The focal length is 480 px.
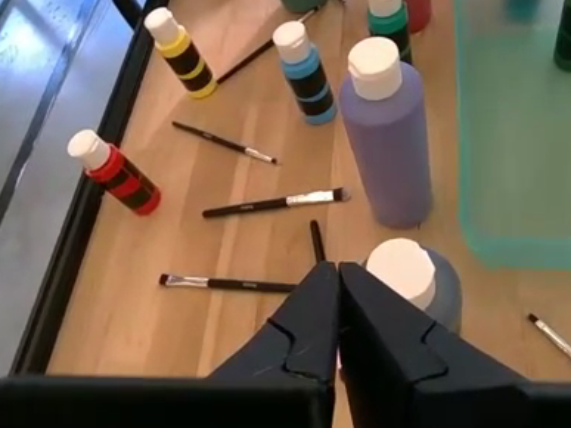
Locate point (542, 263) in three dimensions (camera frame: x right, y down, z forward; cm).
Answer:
(17.2, 3.3, 31.8)

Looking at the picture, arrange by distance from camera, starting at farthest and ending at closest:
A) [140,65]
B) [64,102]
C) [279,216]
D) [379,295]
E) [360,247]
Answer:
[64,102], [140,65], [279,216], [360,247], [379,295]

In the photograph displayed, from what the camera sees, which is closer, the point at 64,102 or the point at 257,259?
the point at 257,259

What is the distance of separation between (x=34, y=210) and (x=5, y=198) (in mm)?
185

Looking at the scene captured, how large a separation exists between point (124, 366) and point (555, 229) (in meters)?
0.350

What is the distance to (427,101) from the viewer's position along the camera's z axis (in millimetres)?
428

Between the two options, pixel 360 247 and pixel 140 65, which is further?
pixel 140 65

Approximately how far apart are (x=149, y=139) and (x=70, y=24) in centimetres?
222.6

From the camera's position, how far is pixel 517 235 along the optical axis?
34.7 cm

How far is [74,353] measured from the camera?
41.6 cm

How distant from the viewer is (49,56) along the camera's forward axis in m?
2.256

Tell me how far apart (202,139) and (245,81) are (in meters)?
0.080

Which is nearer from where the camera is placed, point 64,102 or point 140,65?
point 140,65

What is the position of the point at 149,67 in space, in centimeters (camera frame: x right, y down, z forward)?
(-16.4, -17.8, 57.2)

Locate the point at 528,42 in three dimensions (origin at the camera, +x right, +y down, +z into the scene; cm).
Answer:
(21.9, -15.5, 42.2)

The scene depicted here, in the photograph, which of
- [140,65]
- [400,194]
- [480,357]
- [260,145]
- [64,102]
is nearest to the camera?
[480,357]

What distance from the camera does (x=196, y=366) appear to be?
1.234ft

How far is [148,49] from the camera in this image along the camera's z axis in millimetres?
582

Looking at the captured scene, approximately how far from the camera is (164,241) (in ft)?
1.453

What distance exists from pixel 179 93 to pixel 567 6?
380 mm

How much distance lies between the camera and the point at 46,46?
2308 mm

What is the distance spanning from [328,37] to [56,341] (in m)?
0.399

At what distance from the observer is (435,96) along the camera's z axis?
0.427m
